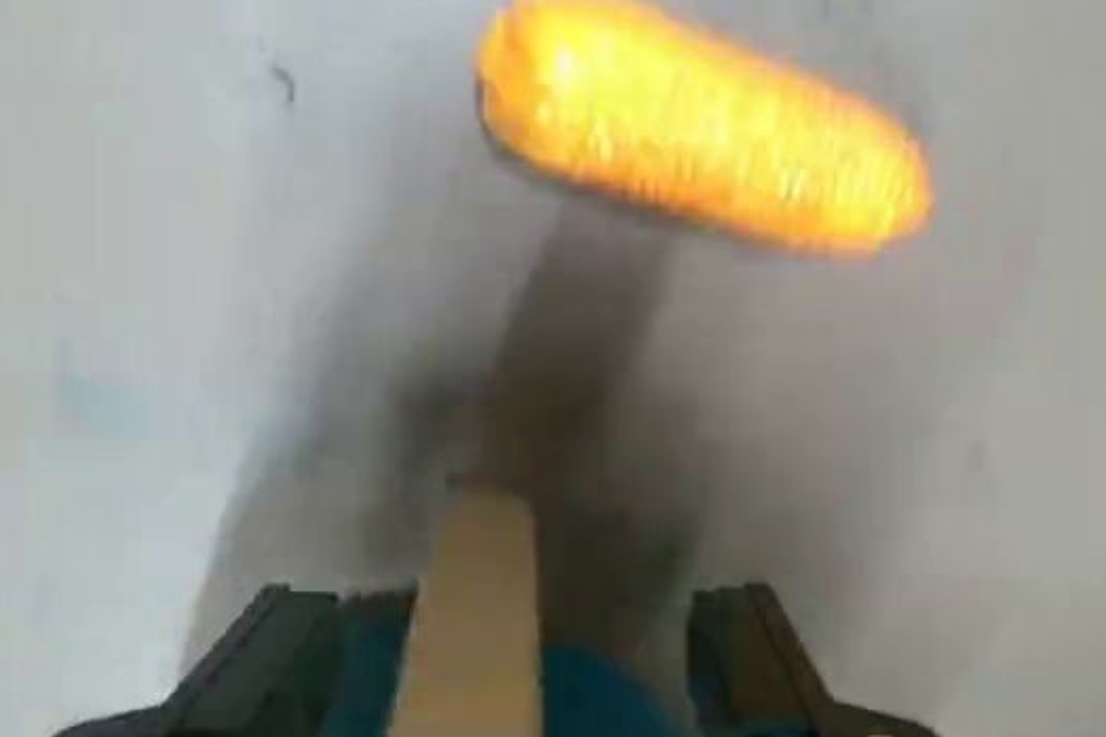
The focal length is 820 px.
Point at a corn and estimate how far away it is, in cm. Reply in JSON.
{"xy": [621, 100], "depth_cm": 20.3}
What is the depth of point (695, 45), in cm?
21.2
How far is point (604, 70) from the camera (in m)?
0.200
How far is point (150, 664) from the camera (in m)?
0.295
